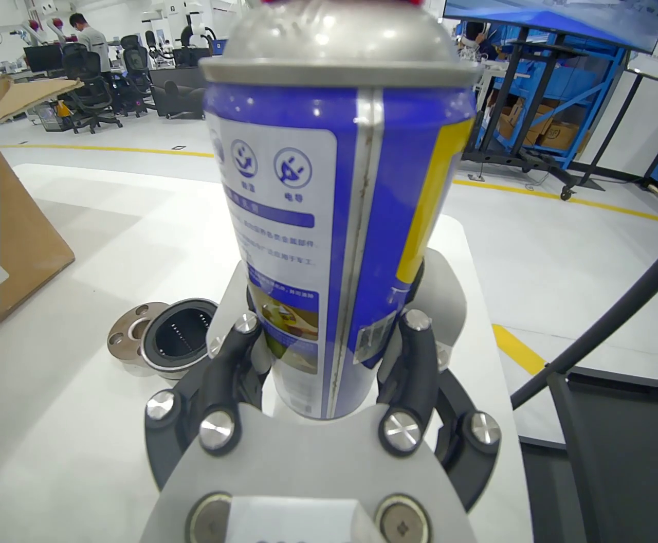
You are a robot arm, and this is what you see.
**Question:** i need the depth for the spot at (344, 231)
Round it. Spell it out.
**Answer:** two inches

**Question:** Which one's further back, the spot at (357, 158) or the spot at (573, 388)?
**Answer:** the spot at (573, 388)

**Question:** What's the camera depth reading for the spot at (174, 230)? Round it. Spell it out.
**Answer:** fourteen inches

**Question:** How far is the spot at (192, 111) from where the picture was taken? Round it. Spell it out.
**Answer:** one hundred forty-five inches

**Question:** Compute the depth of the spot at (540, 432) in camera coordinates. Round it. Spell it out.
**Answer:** twenty-five inches

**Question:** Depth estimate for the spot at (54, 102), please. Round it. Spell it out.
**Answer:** one hundred twenty-seven inches

